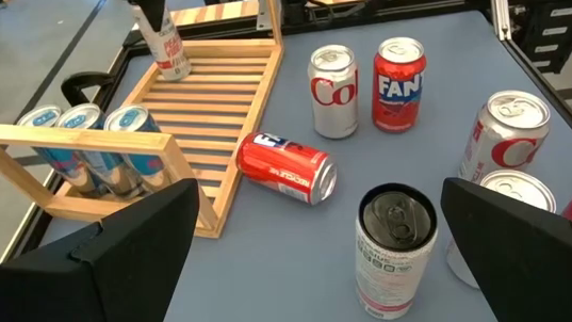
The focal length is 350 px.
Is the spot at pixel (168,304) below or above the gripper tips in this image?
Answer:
below
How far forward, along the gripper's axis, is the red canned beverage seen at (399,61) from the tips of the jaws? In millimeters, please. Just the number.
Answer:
332
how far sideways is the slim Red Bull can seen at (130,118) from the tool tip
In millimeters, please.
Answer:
191 to the left
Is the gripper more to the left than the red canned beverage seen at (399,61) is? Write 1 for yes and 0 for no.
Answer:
1
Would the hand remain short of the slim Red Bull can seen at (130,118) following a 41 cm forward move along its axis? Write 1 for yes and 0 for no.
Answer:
0
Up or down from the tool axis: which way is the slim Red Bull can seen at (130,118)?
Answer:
down
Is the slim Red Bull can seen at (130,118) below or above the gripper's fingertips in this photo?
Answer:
above
